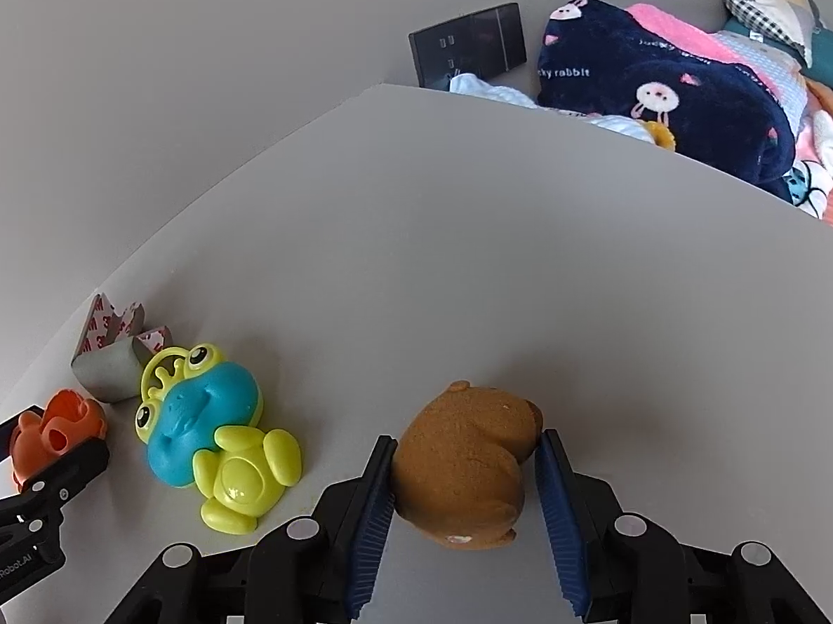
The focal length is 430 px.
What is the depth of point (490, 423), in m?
0.109
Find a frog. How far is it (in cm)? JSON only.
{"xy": [196, 419], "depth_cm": 12.4}
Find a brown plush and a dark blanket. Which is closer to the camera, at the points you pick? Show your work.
Brown plush: at (461, 454), depth ≈ 10.2 cm
Dark blanket: at (598, 65), depth ≈ 37.0 cm
Depths: 10.2 < 37.0
Closer to the camera: brown plush
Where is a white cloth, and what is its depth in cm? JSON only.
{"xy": [465, 84], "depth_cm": 39.7}
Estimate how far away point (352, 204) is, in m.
0.230
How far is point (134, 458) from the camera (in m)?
0.148
